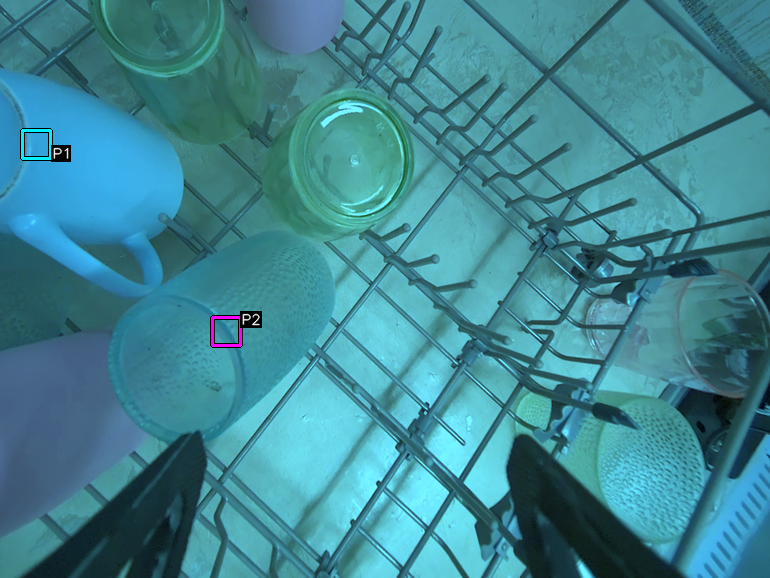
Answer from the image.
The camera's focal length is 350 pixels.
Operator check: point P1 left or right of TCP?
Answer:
left
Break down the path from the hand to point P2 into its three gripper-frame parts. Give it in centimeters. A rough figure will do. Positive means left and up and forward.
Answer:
[5, 1, 4]
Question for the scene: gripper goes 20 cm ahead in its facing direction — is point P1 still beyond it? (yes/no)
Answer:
No
